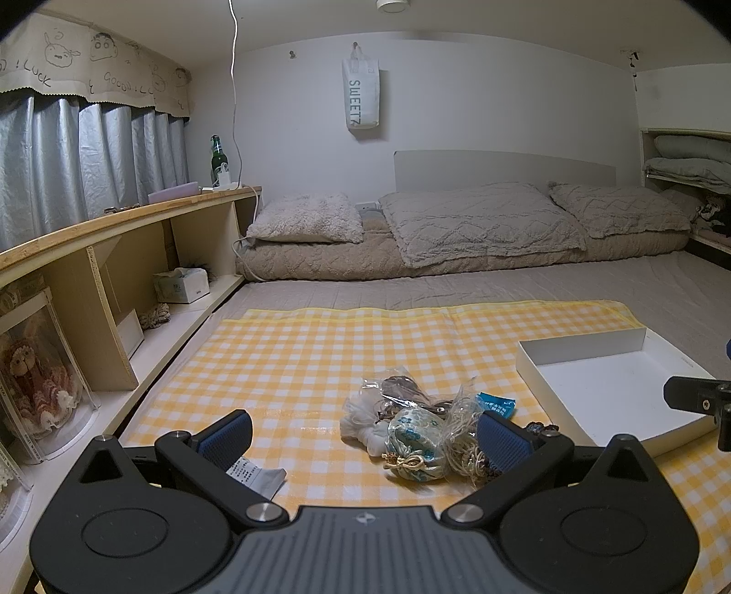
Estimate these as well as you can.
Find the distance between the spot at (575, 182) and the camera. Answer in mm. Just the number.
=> 1297
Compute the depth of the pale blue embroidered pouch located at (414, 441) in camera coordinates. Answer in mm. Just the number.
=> 356
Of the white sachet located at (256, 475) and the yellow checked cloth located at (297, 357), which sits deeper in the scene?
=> yellow checked cloth
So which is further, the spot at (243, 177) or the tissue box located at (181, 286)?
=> spot at (243, 177)
